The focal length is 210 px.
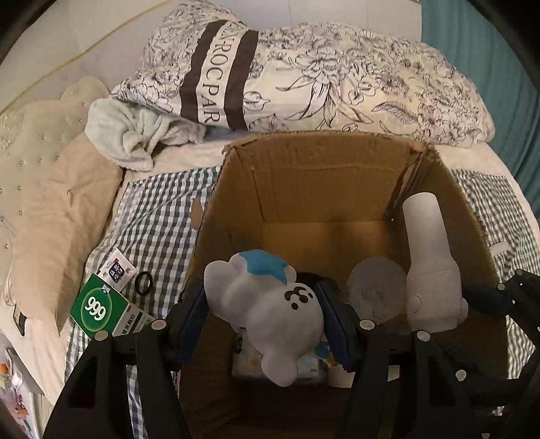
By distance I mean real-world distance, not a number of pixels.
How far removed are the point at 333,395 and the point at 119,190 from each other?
0.57m

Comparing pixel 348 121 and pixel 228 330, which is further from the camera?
pixel 348 121

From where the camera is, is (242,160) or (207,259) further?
(242,160)

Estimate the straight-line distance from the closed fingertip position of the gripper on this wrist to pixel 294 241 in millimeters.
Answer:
161

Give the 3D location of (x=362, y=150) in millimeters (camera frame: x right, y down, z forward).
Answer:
(104, -84, 187)

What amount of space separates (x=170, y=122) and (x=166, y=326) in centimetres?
48.9

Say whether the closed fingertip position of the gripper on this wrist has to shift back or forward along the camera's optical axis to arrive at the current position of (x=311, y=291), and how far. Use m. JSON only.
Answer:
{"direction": "back", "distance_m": 0.033}

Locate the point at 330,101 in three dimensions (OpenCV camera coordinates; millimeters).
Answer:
(131, -251, 327)

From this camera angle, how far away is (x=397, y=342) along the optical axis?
6.3cm

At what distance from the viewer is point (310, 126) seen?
0.37 metres

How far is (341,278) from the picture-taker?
24.6 cm

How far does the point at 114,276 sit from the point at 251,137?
307 millimetres

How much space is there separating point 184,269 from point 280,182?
0.18m

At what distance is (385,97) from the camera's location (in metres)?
0.31

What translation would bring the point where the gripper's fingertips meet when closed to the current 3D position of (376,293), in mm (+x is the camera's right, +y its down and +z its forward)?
(95, 16, 18)

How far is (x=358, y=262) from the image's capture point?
0.25 metres

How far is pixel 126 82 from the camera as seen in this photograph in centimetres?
34.3

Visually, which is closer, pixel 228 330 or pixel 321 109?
pixel 228 330

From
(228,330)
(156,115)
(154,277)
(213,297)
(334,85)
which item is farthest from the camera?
(156,115)

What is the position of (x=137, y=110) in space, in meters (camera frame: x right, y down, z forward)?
(-0.331, -0.322, 0.410)

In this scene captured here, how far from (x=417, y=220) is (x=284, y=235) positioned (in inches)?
7.57

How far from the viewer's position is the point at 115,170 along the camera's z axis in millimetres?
415

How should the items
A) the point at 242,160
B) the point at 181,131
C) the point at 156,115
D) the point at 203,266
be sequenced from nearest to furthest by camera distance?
the point at 203,266, the point at 242,160, the point at 156,115, the point at 181,131

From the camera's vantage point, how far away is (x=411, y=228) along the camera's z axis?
0.399 ft

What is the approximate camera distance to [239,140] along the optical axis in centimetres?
19.2

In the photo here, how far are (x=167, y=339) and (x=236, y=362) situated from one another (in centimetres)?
11.1

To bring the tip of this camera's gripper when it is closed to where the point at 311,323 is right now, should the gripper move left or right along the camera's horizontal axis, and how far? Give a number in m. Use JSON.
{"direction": "right", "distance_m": 0.022}
